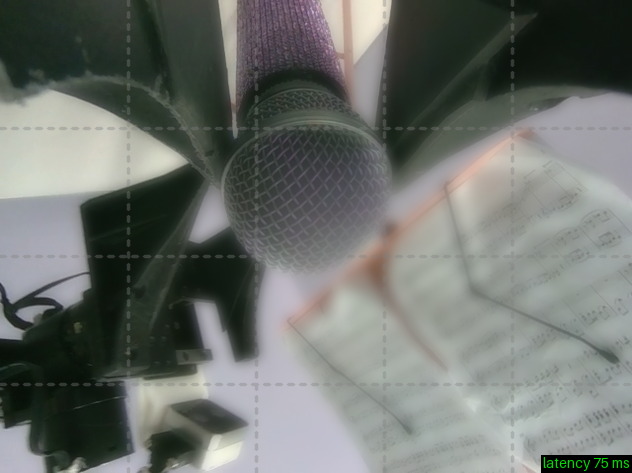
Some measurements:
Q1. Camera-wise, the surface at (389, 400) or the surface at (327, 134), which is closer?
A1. surface at (327, 134)

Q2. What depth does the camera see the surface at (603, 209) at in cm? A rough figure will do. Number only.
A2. 31

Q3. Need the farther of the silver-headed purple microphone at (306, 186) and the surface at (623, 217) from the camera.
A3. surface at (623, 217)

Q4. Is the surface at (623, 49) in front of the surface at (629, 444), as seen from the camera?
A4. yes

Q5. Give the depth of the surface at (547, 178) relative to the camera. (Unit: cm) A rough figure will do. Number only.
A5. 32

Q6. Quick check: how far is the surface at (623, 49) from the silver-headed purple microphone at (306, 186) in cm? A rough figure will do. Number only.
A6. 7

